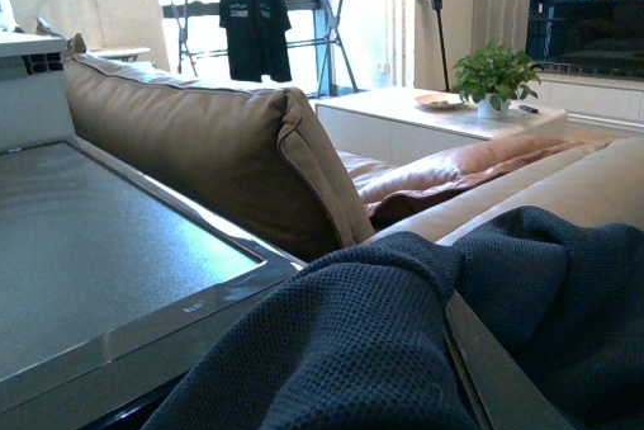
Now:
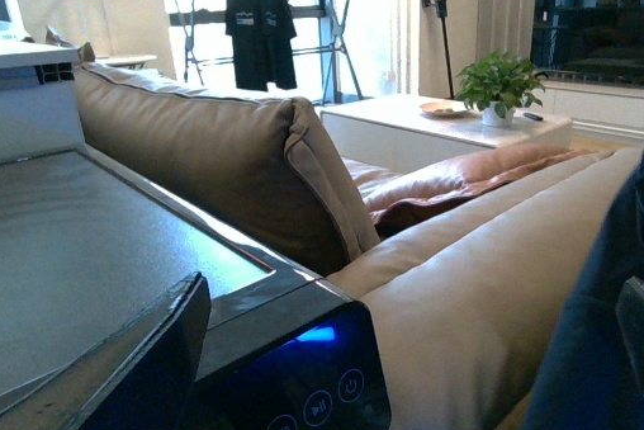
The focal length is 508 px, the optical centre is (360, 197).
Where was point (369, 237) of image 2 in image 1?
[363, 229]
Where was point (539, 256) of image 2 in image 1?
hidden
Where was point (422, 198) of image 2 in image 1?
[417, 190]
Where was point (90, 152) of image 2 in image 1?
[80, 144]
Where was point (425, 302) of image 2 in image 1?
hidden
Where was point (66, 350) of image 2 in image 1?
[52, 342]
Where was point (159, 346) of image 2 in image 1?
on the gripper
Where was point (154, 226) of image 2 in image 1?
[143, 217]
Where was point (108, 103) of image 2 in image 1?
[99, 94]
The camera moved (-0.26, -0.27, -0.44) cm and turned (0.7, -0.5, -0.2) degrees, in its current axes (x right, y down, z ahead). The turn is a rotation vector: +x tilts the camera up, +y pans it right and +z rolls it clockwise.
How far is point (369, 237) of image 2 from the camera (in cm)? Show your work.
In image 1: (363, 229)
Lens distortion: small
Corrected for the turn = (363, 229) rotated by (-0.7, 0.5, 0.2) degrees = (367, 235)
Parallax in x = 367 − 369 = -2 px, too small to triangulate
Depth by eye ≈ 77.0 cm
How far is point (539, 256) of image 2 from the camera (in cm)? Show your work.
In image 1: hidden, so can't triangulate
Depth by eye ≈ 59.8 cm
